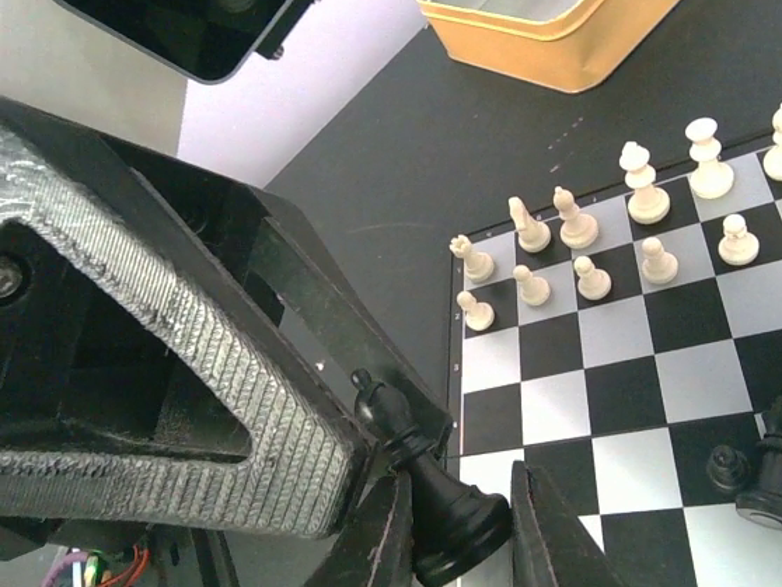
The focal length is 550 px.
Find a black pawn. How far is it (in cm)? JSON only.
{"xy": [726, 464], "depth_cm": 20.2}
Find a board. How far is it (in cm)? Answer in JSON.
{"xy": [614, 392], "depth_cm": 23.9}
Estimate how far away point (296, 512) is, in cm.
7.6
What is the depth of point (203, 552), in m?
0.330
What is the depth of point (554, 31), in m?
0.338
